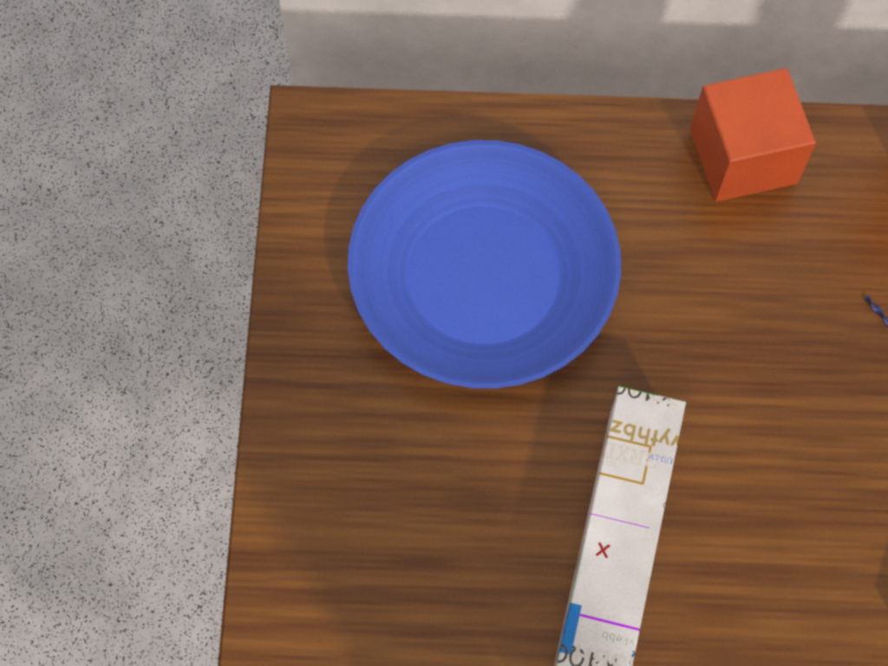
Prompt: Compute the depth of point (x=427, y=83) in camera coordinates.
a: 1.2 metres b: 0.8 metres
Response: a

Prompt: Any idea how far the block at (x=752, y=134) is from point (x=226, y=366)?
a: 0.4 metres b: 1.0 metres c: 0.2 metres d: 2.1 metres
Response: b

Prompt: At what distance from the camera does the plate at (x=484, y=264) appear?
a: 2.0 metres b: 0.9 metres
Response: b

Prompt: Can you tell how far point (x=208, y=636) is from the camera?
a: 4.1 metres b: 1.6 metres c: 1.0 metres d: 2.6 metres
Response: b

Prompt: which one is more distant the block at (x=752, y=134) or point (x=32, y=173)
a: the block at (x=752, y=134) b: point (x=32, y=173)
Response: b

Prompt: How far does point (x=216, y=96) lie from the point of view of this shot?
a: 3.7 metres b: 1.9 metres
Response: b

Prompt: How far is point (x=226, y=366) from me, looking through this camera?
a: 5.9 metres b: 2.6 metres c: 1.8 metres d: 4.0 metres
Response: c

